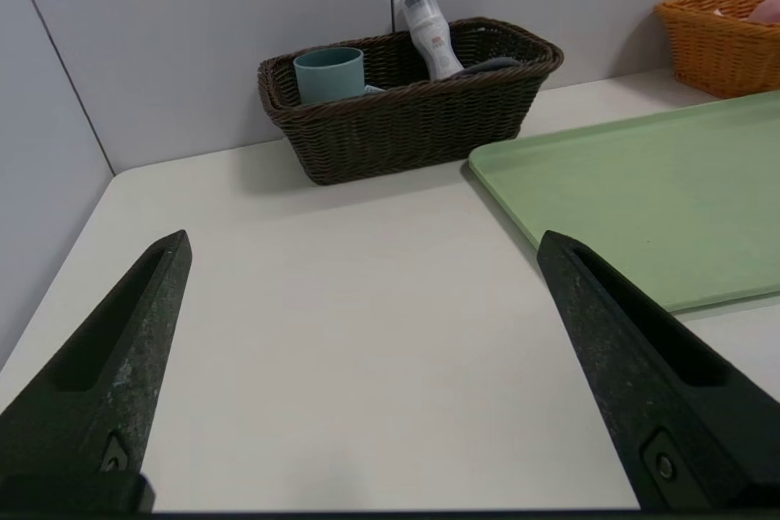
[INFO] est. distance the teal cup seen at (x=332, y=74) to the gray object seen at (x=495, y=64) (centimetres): 16.3
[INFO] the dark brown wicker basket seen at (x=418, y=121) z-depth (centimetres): 45.7
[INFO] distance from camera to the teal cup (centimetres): 45.2
